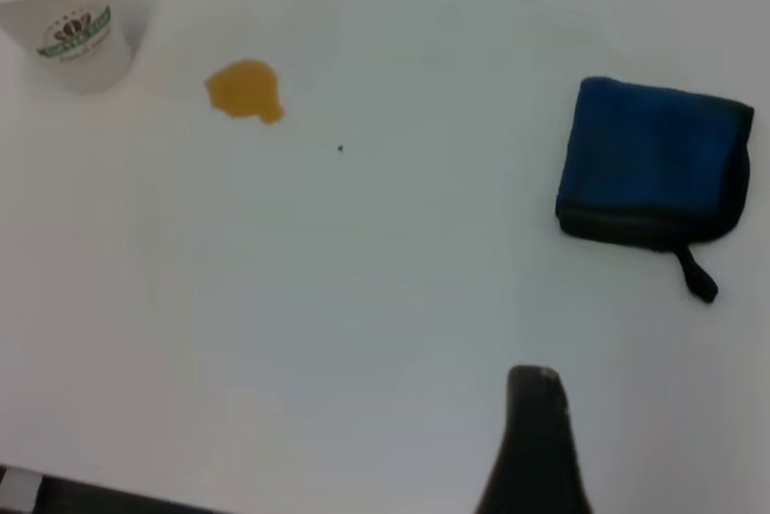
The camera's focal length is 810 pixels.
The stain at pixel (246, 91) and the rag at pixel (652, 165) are 292 millimeters apart.
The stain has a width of 50 millimeters.
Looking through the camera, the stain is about 596 millimeters away.
